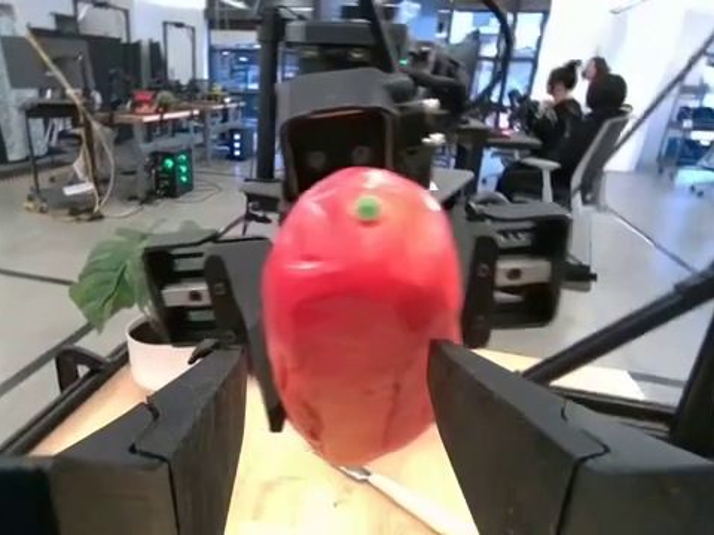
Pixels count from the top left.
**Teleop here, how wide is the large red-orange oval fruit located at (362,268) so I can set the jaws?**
4.7 centimetres.

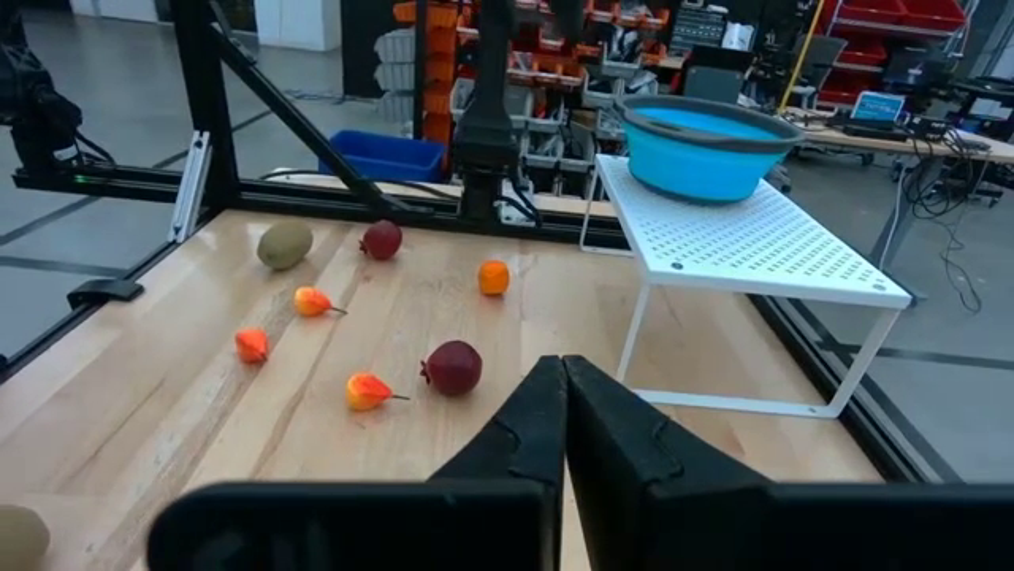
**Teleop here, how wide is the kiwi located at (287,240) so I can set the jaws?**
6.8 centimetres.

